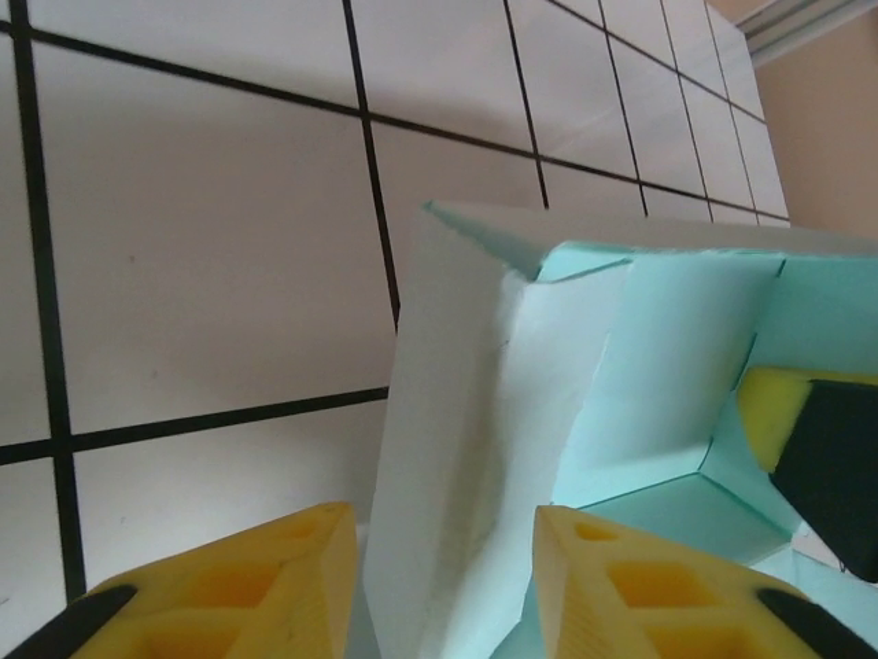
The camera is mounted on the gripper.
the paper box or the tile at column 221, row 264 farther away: The tile.
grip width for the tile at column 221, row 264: 9 cm.
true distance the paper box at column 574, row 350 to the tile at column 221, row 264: 10 cm.
